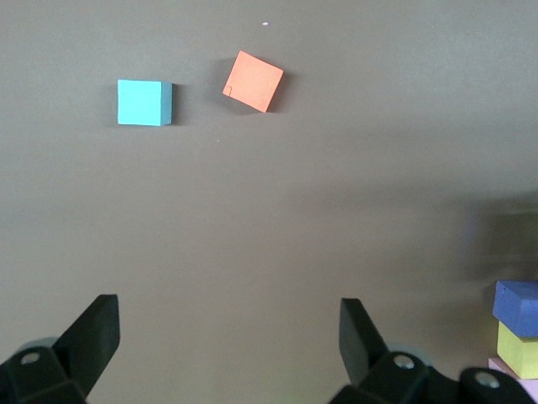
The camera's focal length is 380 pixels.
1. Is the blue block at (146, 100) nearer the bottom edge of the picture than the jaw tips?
No.
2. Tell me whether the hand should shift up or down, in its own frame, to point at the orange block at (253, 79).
Go up.
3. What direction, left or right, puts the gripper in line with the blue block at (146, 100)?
left
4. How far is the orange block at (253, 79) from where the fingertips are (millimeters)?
Looks like 379 mm.
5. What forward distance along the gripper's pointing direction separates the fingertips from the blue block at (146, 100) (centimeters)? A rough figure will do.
The blue block at (146, 100): 35 cm.
